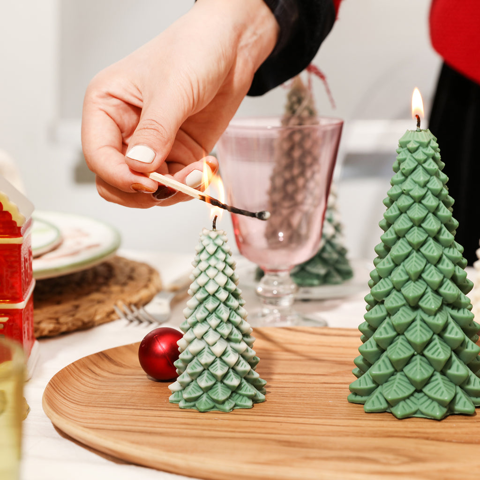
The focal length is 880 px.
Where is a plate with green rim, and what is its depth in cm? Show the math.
Pixel: (74, 244)
Edge pixels: (32, 260), (116, 230)
Apparent size = √((116 − 32)² + (260 − 230)²) = 89 px
Real size ≈ 7.3 cm
Depth = focal length × real size / apparent size = 880 × 7.3 / 89 = 72.2 cm
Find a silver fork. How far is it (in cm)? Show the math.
Pixel: (157, 299)
Edge pixels: (124, 319), (189, 286)
Apparent size = √((189 − 124)² + (319 − 286)²) = 73 px
Real size ≈ 5.8 cm
Depth = focal length × real size / apparent size = 880 × 5.8 / 73 = 69.9 cm
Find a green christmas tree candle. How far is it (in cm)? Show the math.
Pixel: (216, 335)
Edge pixels: (214, 221), (219, 408)
Apparent size = √((219 − 214)² + (408 − 221)²) = 187 px
Real size ≈ 11.4 cm
Depth = focal length × real size / apparent size = 880 × 11.4 / 187 = 53.6 cm
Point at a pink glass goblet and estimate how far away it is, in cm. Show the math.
Pixel: (281, 193)
Edge pixels: (276, 324), (280, 118)
Apparent size = √((280 − 276)² + (324 − 118)²) = 206 px
Real size ≈ 16.2 cm
Depth = focal length × real size / apparent size = 880 × 16.2 / 206 = 69.2 cm
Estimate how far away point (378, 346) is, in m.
0.54
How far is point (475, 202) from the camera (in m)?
0.96
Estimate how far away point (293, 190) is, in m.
0.69
